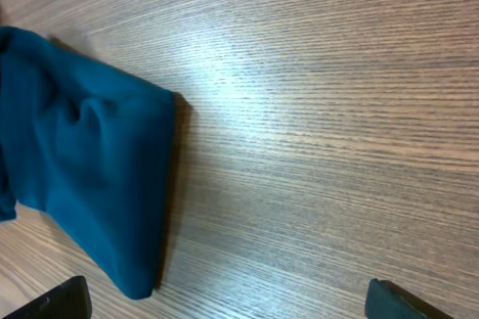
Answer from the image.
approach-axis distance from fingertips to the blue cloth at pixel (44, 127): 24.2 centimetres.
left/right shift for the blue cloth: Left by 19.0 centimetres.
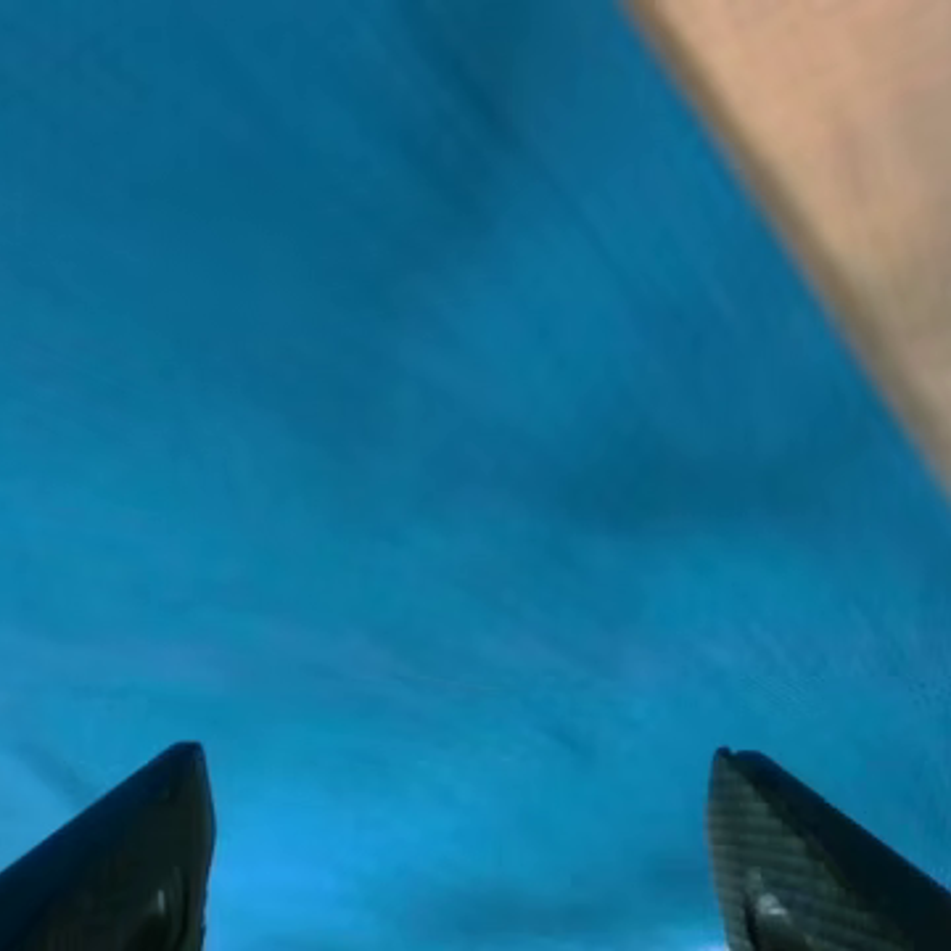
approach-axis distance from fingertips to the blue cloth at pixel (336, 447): 4.9 centimetres.
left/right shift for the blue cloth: Left by 2.2 centimetres.
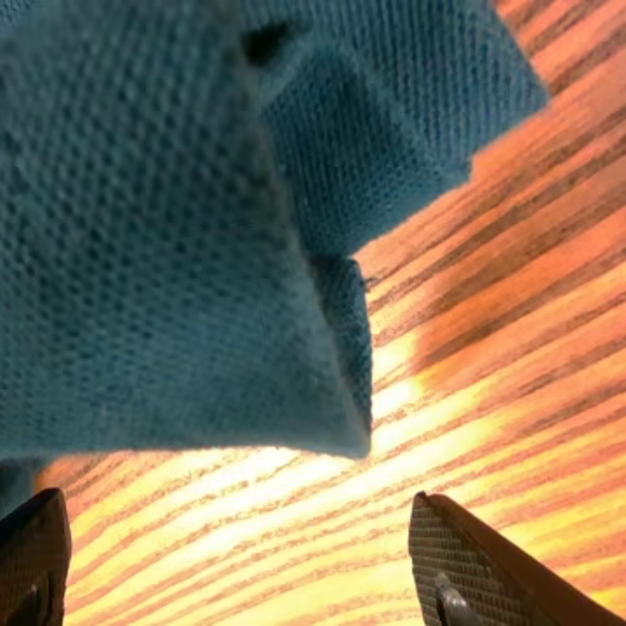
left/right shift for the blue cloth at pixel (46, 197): Left by 2.1 centimetres.
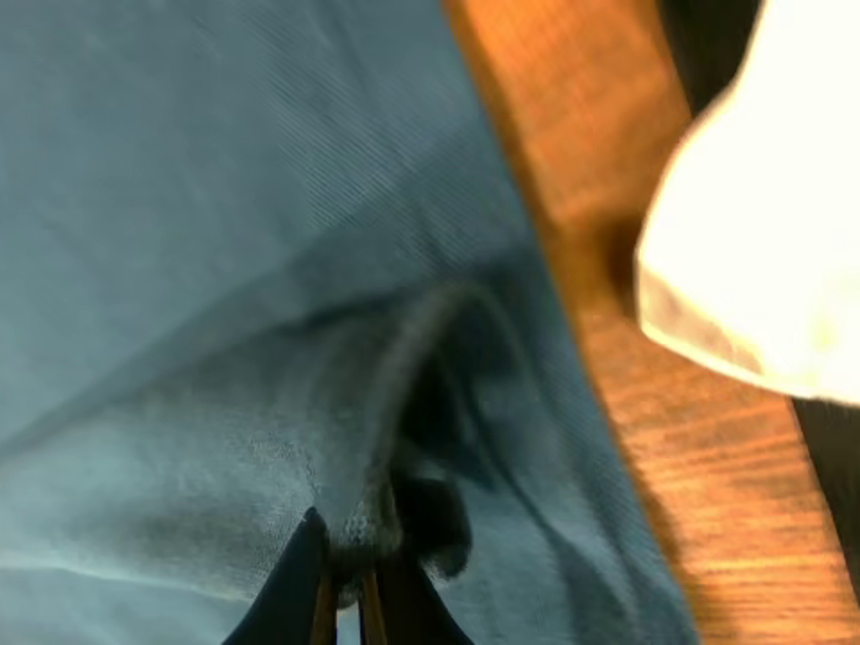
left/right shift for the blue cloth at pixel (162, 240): Left by 5.1 centimetres.
